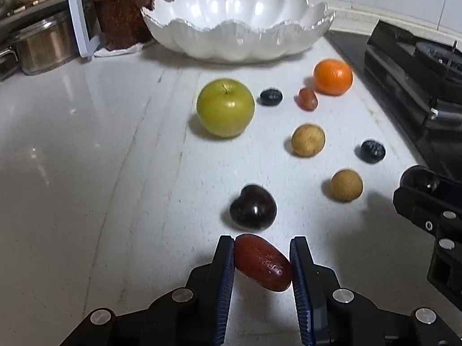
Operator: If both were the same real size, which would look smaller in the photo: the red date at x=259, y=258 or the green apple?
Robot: the green apple
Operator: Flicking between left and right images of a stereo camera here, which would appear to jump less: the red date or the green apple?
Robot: the green apple
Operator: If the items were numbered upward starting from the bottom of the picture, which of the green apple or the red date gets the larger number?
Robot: the green apple
